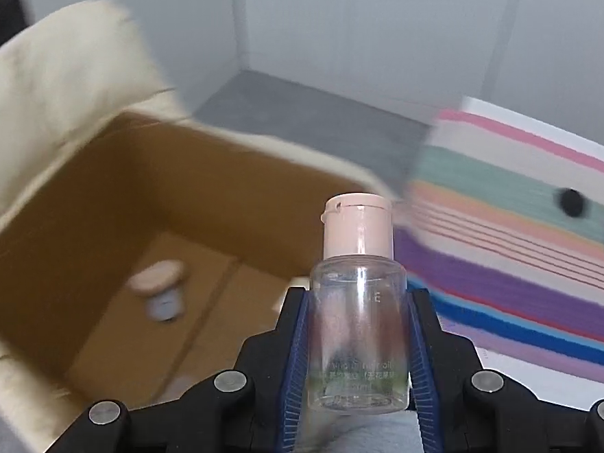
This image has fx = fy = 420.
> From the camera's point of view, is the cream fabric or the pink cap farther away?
the cream fabric
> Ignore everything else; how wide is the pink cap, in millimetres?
21 mm
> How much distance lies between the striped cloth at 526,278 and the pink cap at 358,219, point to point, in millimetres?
457 mm
